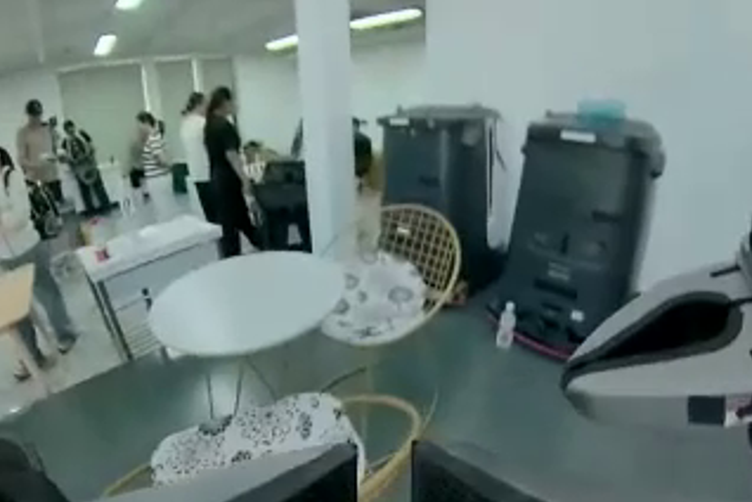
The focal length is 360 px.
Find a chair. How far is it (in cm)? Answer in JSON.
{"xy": [251, 439], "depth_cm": 69.7}
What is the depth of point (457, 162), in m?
1.73
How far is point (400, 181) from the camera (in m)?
1.90
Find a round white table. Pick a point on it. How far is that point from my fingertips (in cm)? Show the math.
Where the fingertips would meet: at (410, 427), depth ~ 11.0 cm
Round white table: at (251, 301), depth ~ 87.3 cm
Ahead = object depth - fingertip depth = 87.3 - 11.0 = 76.3 cm
Right of the fingertips ~ -34.8 cm
Down from the fingertips ~ 4.4 cm
Straight-line distance = sqrt(ahead**2 + right**2 + down**2) = sqrt(76.3**2 + (-34.8)**2 + 4.4**2) = 84.0 cm
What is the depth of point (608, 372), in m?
0.15
